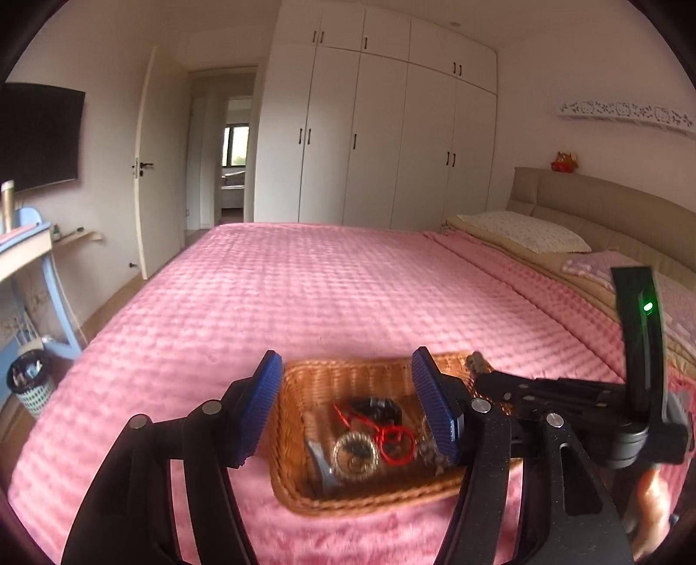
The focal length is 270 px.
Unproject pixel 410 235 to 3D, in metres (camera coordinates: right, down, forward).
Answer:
(0.340, -0.285, 1.415)

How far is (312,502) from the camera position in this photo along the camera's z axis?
0.510 feet

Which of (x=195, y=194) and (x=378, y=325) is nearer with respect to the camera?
(x=378, y=325)

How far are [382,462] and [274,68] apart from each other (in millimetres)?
2318

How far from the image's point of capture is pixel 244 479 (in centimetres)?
20.8

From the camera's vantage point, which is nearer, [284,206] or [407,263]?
[407,263]

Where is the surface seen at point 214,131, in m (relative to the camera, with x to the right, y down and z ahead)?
(-1.898, -2.225, 2.979)

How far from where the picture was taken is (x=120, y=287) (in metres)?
1.492

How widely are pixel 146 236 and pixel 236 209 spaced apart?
281.1 centimetres

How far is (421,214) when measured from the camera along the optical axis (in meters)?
2.217

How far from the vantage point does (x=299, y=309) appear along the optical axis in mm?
548

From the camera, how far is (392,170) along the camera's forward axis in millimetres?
2020

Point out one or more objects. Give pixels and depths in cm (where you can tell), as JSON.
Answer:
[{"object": "pink bedspread", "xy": [331, 283], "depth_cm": 68.8}, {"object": "red ring bracelet", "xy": [394, 443]}, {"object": "small bin", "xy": [28, 383]}, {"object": "beaded bracelet", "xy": [355, 452]}, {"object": "wicker basket", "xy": [300, 491], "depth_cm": 17.7}]

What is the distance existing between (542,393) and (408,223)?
2.239 metres

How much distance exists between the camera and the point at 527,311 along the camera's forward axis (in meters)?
0.663

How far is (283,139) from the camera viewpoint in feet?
5.763

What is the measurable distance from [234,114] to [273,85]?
252.6 cm

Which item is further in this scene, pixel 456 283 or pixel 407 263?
pixel 407 263
